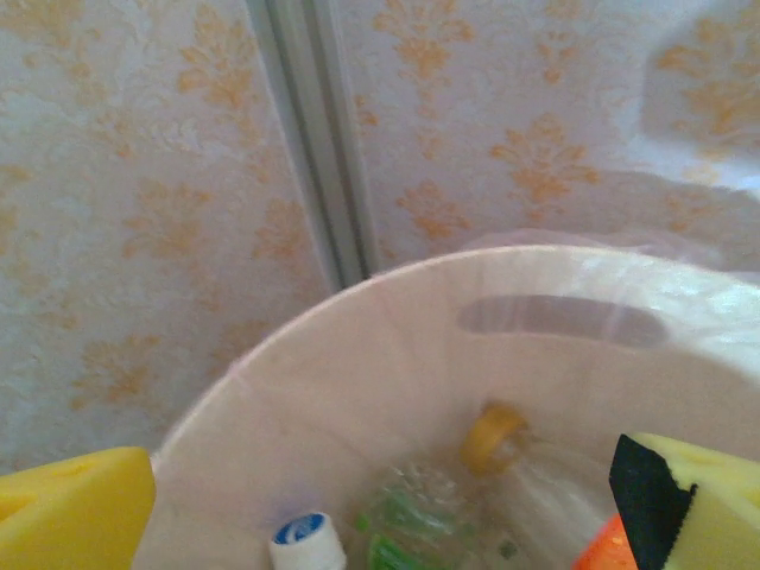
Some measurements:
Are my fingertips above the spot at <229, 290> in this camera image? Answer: no
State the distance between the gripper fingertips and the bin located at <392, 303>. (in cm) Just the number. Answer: 10.6
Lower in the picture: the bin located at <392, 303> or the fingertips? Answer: the fingertips
